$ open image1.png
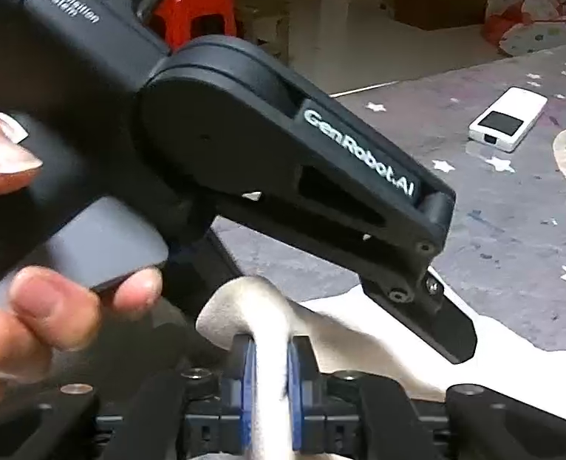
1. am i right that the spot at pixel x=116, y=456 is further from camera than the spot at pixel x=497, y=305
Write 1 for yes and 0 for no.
0
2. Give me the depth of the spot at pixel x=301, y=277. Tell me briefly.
304 mm or so.
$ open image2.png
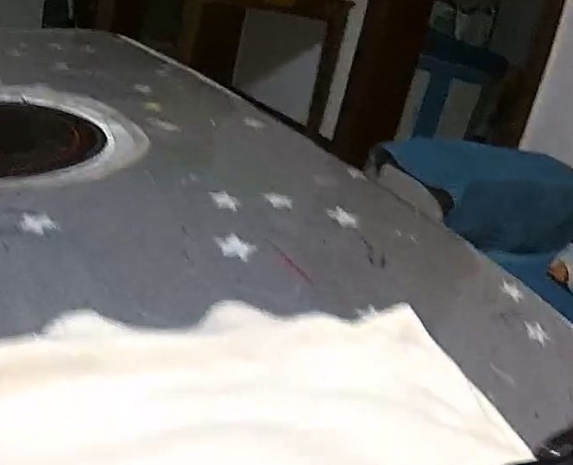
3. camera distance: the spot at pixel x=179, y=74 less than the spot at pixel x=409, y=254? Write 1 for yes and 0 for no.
0
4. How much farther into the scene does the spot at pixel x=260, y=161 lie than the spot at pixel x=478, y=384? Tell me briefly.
The spot at pixel x=260, y=161 is farther by 243 mm.
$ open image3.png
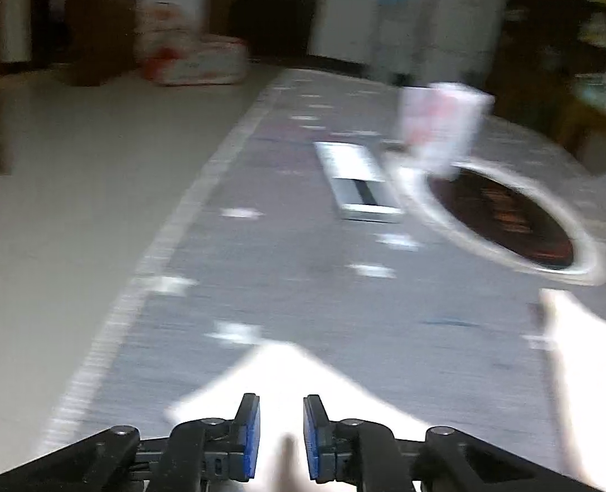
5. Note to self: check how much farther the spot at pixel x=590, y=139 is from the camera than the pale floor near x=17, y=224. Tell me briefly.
The spot at pixel x=590, y=139 is 1134 mm farther back.
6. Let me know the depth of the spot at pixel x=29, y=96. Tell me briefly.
Somewhere near 2862 mm.
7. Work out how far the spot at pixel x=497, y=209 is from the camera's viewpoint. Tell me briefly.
It's 489 mm away.
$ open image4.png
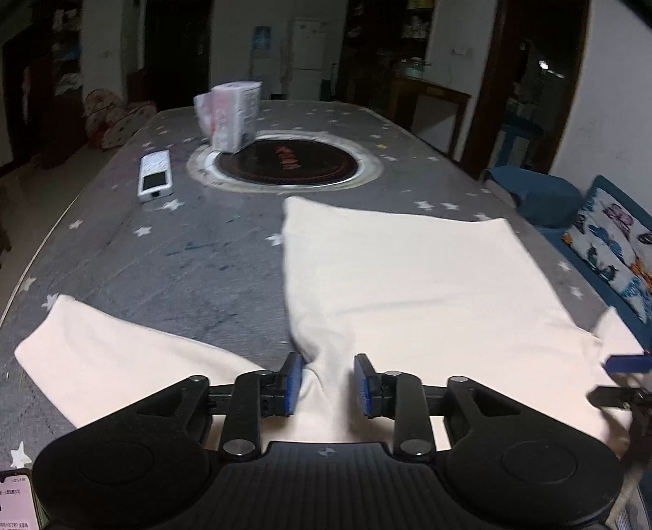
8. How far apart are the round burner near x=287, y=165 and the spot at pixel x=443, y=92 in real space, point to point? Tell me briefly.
My estimate is 2197 mm.
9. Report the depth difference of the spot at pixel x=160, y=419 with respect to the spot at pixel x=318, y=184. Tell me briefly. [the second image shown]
Around -345 mm, I think.
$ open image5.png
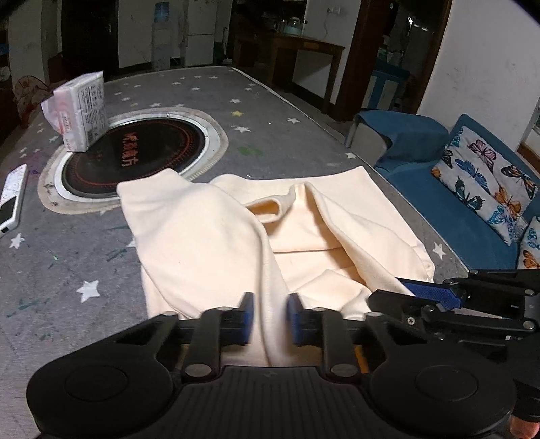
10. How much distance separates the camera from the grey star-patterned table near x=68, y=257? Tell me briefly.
Roughly 186 mm.
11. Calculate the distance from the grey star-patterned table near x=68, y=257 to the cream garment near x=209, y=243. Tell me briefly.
153 mm or so.
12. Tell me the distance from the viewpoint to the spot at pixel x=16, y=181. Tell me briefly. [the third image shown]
Its depth is about 1647 mm.
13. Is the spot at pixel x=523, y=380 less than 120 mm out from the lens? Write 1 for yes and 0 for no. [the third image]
0
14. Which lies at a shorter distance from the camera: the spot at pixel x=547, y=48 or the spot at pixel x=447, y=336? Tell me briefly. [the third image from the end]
The spot at pixel x=447, y=336 is closer.
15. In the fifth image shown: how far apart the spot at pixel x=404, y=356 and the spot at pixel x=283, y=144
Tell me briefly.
357 mm
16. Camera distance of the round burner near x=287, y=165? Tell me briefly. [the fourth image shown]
Depth: 440 mm.
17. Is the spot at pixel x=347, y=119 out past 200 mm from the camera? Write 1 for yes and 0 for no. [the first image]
0
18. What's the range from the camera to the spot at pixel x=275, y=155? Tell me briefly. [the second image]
It's about 606 mm away.
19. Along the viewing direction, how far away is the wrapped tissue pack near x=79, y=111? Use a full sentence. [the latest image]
The camera is 264 mm from the wrapped tissue pack near x=79, y=111.
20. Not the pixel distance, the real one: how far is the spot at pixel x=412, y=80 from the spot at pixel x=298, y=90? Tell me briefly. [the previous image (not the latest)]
Straight line: 2619 mm.
